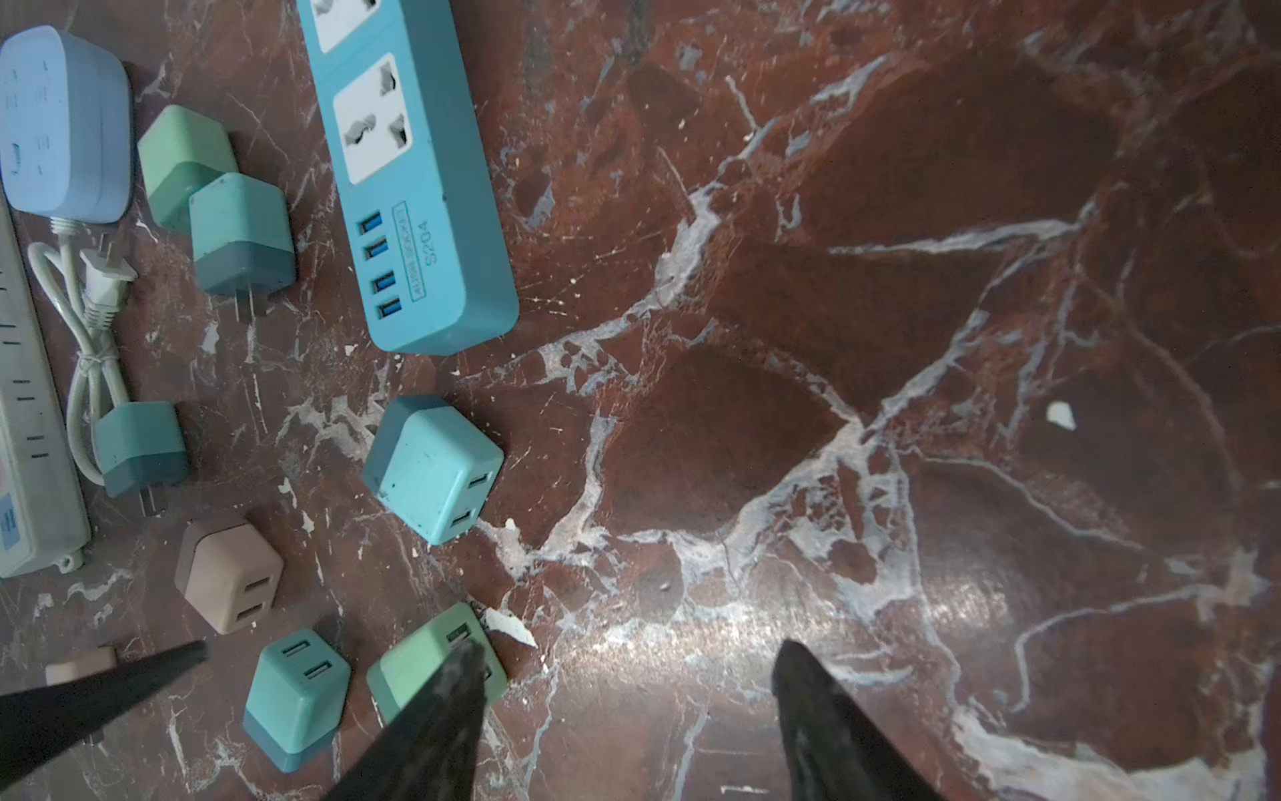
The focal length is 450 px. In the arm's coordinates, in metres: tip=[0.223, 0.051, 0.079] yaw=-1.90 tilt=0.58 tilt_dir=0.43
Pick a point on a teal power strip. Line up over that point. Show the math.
Teal power strip: pixel (415, 207)
Where the gripper would land: (702, 543)
Error right in the image ≈ -0.097 m
Error up in the image ≈ 0.112 m
Image right, in the arm's axes = (cos(yaw), sin(yaw)) = (cos(-1.90), sin(-1.90)) = (-0.323, -0.946)
Image up, in the arm's axes = (-sin(yaw), cos(yaw)) = (0.946, -0.323)
Move = error right * image right + error up * image up = -0.097 * (-0.323, -0.946) + 0.112 * (0.946, -0.323) = (0.137, 0.056) m
Target = tip + move = (0.223, 0.051) + (0.137, 0.056) = (0.360, 0.107) m
Distance to move = sqrt(0.137^2 + 0.056^2) = 0.148 m
Lined up before moving (within 0.02 m)? 0.148 >= 0.02, so no
